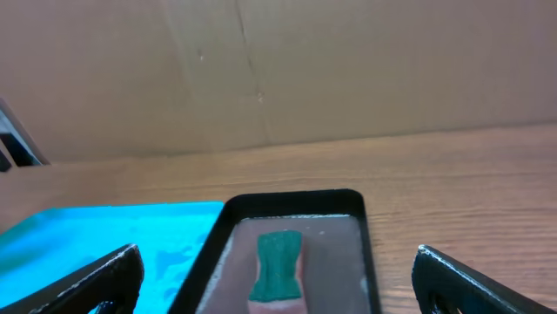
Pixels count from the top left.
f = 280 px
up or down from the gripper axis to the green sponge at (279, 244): down
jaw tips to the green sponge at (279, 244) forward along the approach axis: 7 inches
